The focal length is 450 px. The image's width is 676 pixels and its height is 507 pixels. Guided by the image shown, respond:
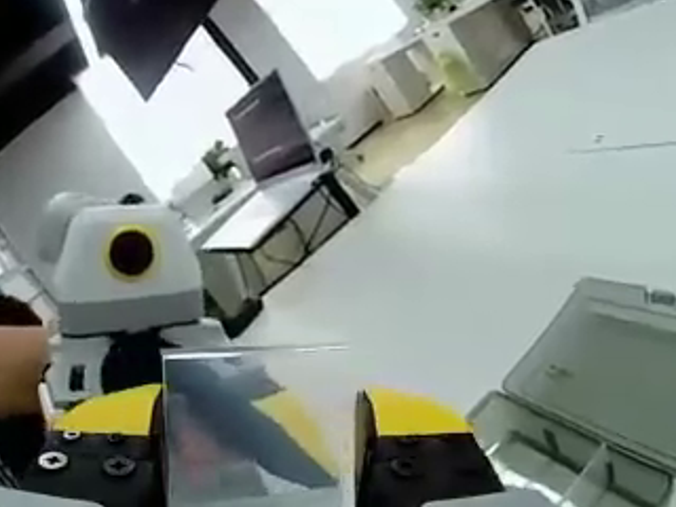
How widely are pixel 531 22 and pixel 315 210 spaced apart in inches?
139.03

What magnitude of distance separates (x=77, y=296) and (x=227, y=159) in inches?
112.66

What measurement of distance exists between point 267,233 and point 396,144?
3314mm

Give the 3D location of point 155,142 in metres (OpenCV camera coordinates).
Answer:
(-1.738, -1.054, 3.919)

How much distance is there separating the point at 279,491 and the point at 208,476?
0.018 metres

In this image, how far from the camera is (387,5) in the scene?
15.256ft

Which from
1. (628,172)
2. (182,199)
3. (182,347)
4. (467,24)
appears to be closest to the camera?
(182,347)

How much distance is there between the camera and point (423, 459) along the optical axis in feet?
0.269

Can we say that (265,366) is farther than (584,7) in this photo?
No

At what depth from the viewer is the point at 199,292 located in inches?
8.81

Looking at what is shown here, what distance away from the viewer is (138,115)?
3.835 meters

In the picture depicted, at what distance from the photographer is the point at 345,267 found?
2.502 feet

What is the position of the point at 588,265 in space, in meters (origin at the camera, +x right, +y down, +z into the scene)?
(0.250, 0.019, 0.394)

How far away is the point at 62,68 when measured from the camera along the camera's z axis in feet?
11.061

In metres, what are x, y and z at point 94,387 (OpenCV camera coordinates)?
(-0.096, 0.058, 0.156)

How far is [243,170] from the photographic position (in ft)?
9.544

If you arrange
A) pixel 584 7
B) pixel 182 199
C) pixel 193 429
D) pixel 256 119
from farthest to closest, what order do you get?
pixel 182 199 → pixel 584 7 → pixel 256 119 → pixel 193 429

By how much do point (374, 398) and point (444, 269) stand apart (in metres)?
0.477

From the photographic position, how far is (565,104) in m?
0.698

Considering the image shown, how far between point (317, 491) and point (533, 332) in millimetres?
332

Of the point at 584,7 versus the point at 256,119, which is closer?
the point at 256,119

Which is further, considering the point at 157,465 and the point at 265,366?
the point at 265,366

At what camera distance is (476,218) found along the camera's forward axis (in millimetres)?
615
